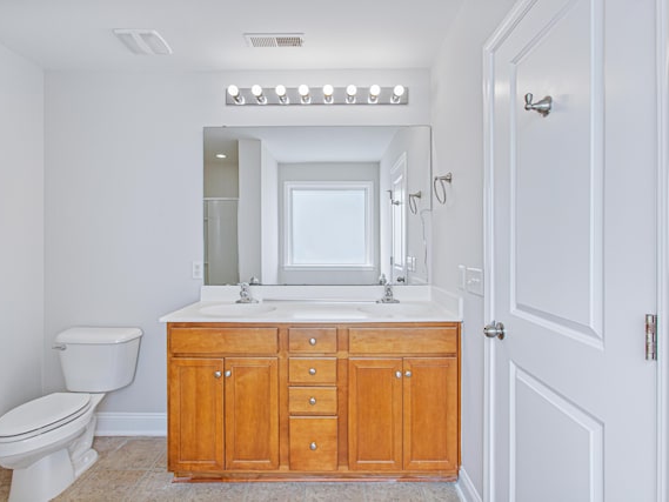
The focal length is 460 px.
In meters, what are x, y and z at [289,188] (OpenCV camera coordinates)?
(-0.27, -0.38, 2.81)

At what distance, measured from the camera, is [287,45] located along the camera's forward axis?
2460mm

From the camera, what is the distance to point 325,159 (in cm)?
279

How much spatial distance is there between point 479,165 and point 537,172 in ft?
1.85

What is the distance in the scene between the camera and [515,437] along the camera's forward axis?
4.74 feet

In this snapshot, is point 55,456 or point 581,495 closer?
point 581,495

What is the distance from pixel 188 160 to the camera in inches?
111

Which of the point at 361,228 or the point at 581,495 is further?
the point at 361,228

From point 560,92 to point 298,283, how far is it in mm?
1959

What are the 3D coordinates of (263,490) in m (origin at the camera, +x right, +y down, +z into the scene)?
(-0.34, 1.15, 2.19)

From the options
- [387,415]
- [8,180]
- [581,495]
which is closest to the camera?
[581,495]

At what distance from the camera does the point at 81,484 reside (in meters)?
2.28

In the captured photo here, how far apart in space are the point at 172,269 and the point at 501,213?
204cm

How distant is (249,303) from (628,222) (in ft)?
6.95

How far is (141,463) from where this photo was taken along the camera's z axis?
8.14ft

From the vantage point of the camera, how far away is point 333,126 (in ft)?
9.12

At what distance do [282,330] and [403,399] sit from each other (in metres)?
0.66

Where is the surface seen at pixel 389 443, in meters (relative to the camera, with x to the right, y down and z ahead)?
(0.26, 0.91, 2.16)

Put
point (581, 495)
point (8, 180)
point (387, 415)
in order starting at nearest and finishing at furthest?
point (581, 495)
point (387, 415)
point (8, 180)

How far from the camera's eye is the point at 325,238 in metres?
2.83

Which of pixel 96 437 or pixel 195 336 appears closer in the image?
pixel 195 336

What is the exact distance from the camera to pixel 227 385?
2.19m

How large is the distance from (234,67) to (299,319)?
63.0 inches
